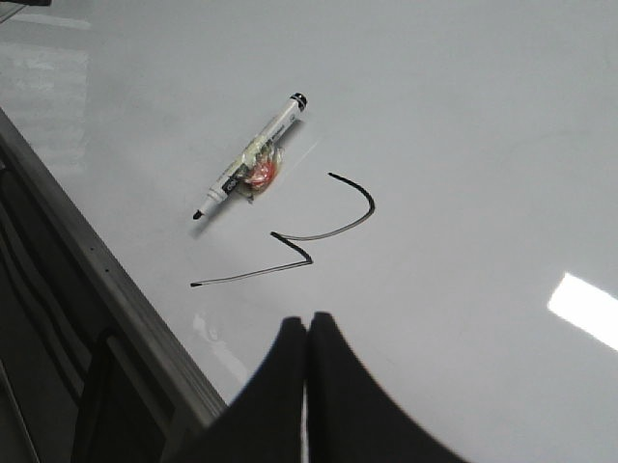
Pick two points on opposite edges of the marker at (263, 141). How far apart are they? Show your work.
Physical size ≈ 13.7 cm
Edge pixels: (195, 219), (303, 96)
Apparent size = √((303 − 195)² + (219 − 96)²) = 164 px
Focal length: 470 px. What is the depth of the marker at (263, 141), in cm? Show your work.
Distance from the camera = focal length × physical size ÷ apparent size = 470 × 13.7 ÷ 164 = 39.3 cm
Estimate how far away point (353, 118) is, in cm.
40.5
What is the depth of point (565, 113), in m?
0.343
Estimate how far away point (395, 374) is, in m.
0.280
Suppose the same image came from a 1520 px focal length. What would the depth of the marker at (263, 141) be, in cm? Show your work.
Distance from the camera = focal length × physical size ÷ apparent size = 1520 × 13.7 ÷ 164 = 127.0 cm
